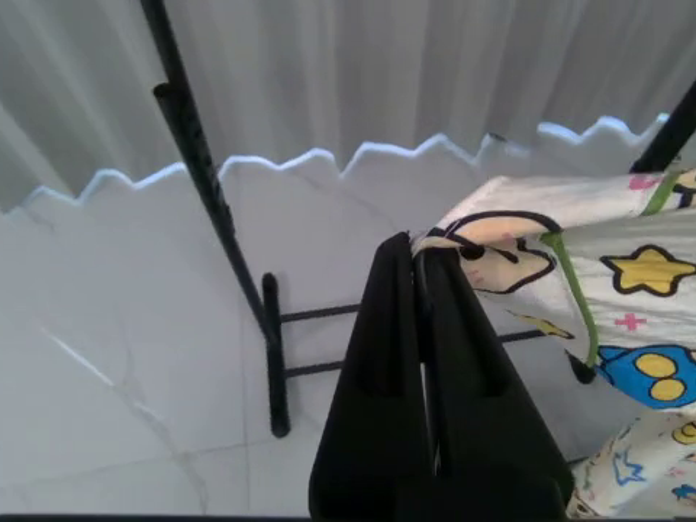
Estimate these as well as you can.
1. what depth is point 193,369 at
1094mm
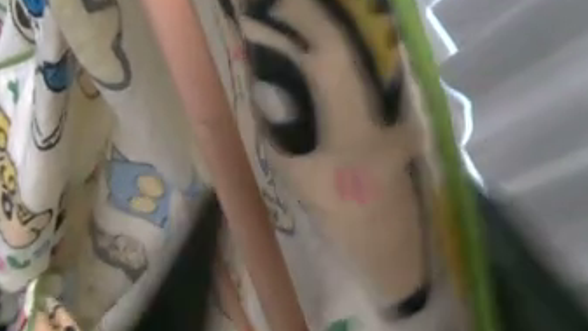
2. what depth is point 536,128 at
1363mm
